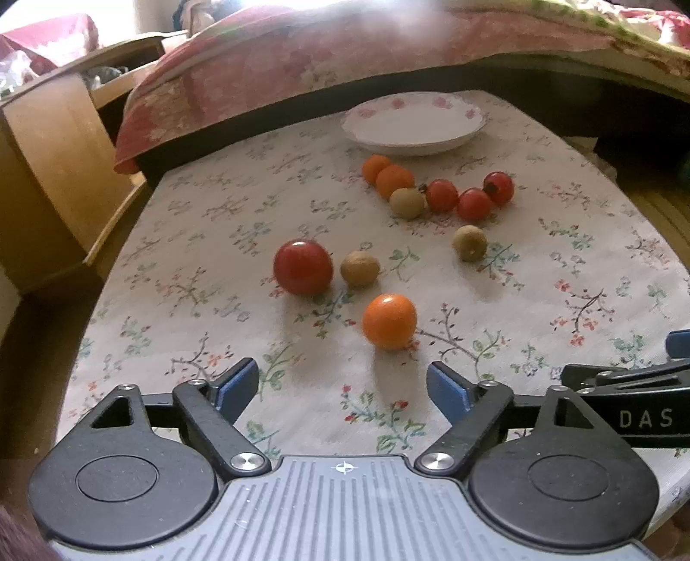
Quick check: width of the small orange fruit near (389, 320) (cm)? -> 3.2cm
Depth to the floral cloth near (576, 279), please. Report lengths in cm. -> 19.8cm
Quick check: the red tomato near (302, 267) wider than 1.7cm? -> yes
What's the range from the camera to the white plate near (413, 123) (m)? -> 0.384m
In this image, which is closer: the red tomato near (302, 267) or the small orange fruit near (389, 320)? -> the small orange fruit
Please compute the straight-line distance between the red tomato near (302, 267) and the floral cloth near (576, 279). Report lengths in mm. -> 204mm
